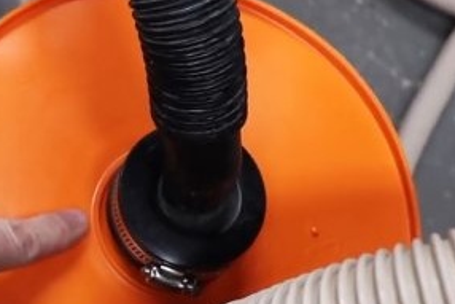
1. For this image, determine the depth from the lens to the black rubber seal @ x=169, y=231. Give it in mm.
997 millimeters.
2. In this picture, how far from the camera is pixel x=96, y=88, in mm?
1047 millimeters.
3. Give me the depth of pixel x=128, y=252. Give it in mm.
1010 millimeters.
